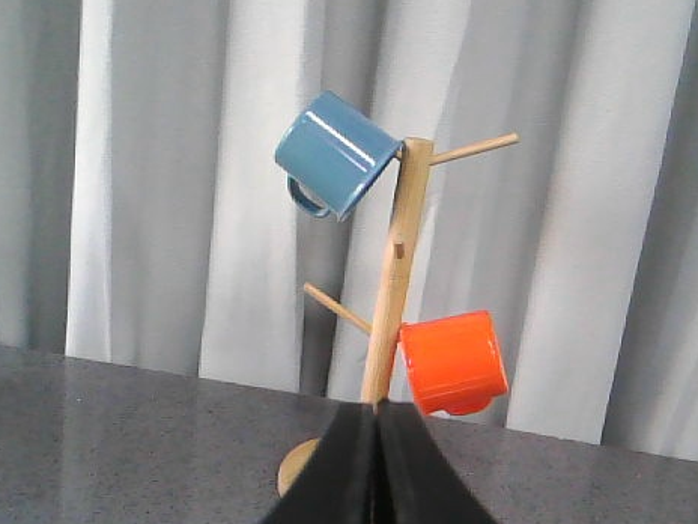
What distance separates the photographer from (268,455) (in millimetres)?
631

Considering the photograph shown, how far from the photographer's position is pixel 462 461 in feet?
2.170

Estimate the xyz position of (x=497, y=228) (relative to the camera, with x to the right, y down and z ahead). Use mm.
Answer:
(141, -32, 701)

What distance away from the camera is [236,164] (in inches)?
27.56

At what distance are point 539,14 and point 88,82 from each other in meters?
0.398

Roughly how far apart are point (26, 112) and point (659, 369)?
0.647 metres

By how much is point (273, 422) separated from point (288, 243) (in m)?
0.168

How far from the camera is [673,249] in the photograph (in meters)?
0.680

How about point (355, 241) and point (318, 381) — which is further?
point (318, 381)

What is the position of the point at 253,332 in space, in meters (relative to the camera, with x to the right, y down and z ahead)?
(-0.095, 0.069, 0.736)

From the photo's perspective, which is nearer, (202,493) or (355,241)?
(202,493)

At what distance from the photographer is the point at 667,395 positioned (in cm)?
70.9

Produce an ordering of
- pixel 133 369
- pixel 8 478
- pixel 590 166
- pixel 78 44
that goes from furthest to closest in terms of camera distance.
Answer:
pixel 133 369
pixel 78 44
pixel 590 166
pixel 8 478

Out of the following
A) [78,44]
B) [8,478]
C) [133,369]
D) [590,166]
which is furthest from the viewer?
[133,369]

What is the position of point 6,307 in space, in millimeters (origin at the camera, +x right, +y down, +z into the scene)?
(-341, 46, 756)

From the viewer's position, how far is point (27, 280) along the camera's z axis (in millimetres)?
759

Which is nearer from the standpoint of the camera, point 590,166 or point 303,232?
point 590,166

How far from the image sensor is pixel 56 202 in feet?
2.437

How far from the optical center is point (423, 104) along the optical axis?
66.9cm

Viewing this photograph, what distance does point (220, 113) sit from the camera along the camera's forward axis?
2.323ft

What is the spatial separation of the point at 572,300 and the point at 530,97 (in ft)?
0.626

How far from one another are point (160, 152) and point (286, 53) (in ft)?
0.514

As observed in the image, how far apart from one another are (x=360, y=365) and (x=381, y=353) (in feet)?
0.595
